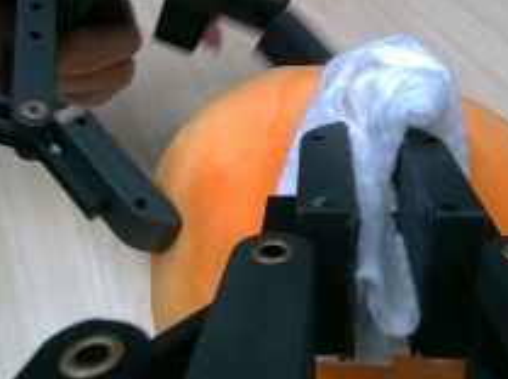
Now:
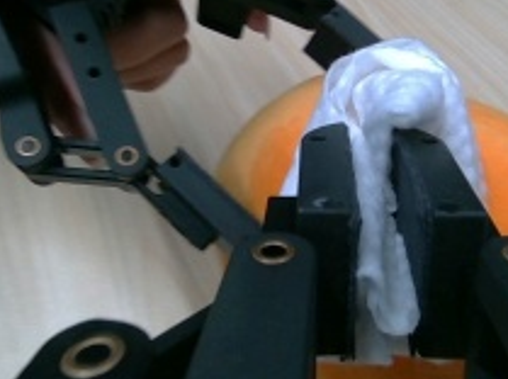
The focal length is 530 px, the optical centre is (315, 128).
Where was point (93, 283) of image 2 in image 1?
[65, 263]
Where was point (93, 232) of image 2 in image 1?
[65, 215]
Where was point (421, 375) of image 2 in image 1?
moved
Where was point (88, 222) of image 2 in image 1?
[61, 206]
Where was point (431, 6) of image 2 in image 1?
out of view
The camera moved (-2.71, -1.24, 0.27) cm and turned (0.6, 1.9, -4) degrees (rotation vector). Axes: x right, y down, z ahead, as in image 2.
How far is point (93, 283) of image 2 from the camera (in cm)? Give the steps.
Same point in image 1: (65, 263)
Lens distortion: small
With the camera's turn undone = (65, 263) rotated by (-0.6, -1.9, 4) degrees = (33, 252)
Shift in x = 33 - 93 = -60 px
Pixels from centre = 33 - 315 = -282 px
Depth = (focal length × move right - pixels from centre × move ahead) / shift = (530 × (-2.71) - (-282) × 0.27) / (-60) = (-1436.3 - (-76.14)) / (-60) = -1360.16 / (-60) = 22.7 cm
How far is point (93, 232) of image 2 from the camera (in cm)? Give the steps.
Same point in image 1: (65, 215)
Lens distortion: small
With the camera's turn undone = (65, 215) rotated by (-0.6, -1.9, 4) degrees = (37, 204)
Shift in x = 37 - 93 = -56 px
Pixels from centre = 37 - 315 = -278 px
Depth = (focal length × move right - pixels from centre × move ahead) / shift = (530 × (-2.71) - (-278) × 0.27) / (-56) = (-1436.3 - (-75.06)) / (-56) = -1361.24 / (-56) = 24.3 cm
